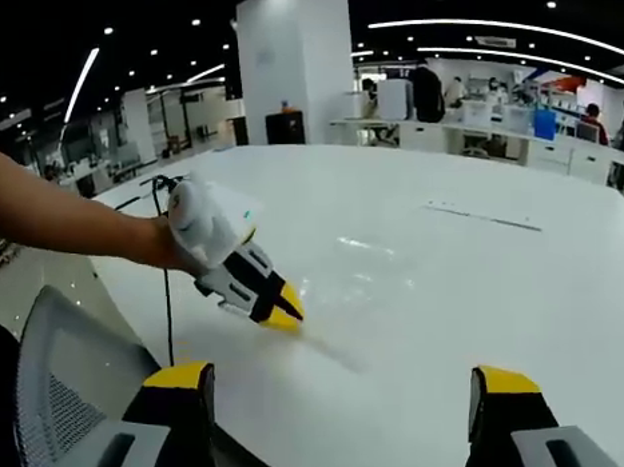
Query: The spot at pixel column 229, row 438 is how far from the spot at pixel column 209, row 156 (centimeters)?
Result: They're about 161.5 cm apart.
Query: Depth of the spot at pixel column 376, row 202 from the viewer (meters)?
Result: Looks like 0.665 m.
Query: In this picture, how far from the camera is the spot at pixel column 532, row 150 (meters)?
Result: Roughly 1.915 m.
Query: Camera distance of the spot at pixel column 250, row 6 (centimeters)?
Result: It's roughly 238.8 cm from the lens.
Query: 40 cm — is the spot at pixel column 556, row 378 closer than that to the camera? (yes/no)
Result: Yes.
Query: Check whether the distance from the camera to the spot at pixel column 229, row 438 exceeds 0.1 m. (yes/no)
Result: Yes.
